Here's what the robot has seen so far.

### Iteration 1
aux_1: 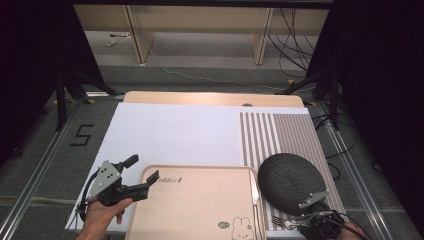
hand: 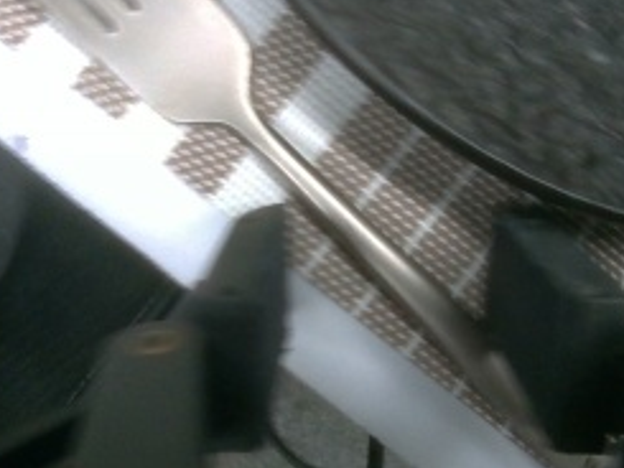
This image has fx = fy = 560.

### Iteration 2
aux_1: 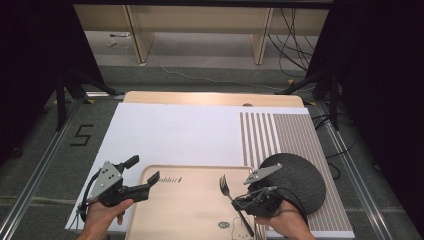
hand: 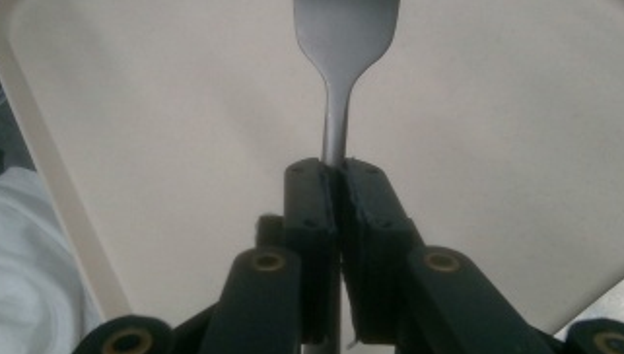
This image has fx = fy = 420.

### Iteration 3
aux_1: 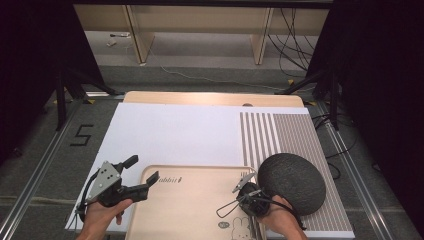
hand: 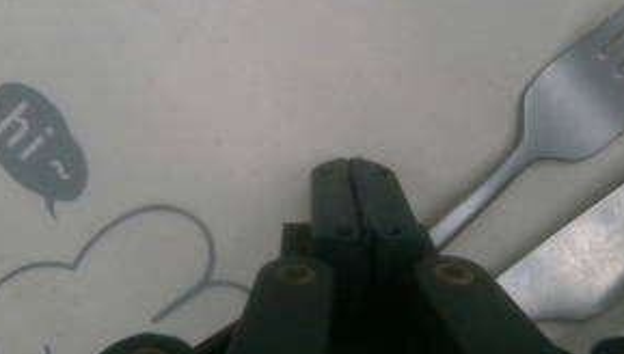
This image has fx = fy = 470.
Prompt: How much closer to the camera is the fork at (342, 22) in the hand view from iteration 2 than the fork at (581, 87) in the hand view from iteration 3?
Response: 0.022 meters

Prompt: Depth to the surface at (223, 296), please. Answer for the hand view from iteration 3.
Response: about 0.113 meters

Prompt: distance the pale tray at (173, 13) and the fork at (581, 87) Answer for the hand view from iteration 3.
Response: about 0.101 meters

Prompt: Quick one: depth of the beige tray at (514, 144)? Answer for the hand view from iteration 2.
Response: about 0.175 meters

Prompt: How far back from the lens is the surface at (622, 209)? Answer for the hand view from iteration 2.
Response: about 0.160 meters

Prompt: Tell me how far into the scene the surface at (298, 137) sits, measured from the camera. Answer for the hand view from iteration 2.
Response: about 0.201 meters

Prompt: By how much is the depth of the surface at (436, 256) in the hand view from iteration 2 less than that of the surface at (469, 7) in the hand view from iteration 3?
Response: 0.041 meters

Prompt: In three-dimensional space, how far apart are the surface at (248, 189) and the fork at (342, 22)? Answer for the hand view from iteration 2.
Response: about 0.122 meters

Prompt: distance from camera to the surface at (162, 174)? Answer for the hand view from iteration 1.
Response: about 0.109 meters

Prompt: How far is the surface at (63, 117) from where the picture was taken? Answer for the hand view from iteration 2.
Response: about 0.241 meters

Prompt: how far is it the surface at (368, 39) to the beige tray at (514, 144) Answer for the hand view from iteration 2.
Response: about 0.110 meters

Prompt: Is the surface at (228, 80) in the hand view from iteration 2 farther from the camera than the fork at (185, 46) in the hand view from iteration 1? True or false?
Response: true

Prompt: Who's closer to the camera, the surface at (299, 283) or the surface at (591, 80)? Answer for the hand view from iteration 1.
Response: the surface at (591, 80)

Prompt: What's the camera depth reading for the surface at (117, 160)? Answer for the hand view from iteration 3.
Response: about 0.113 meters

